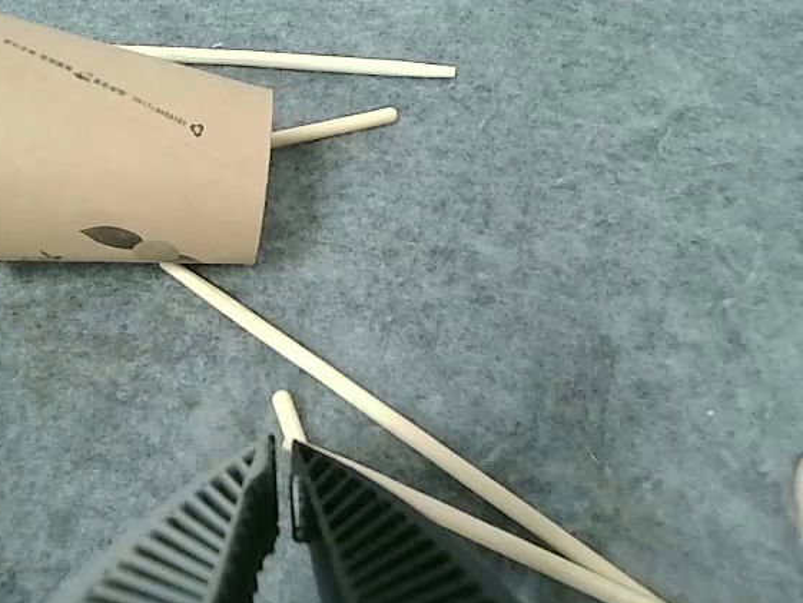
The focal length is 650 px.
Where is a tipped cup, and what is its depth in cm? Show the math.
Position in the image: (88, 152)
Opposite edges: (87, 39), (87, 261)
Size in pixels = 261 − 39 = 222 px
True size ≈ 5.0 cm
Depth = focal length × true size ÷ size in pixels = 650 × 5.0 ÷ 222 = 14.6 cm
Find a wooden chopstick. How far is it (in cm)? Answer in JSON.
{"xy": [288, 418], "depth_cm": 16.5}
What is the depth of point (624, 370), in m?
0.178
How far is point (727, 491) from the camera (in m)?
0.170
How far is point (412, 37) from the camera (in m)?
0.203
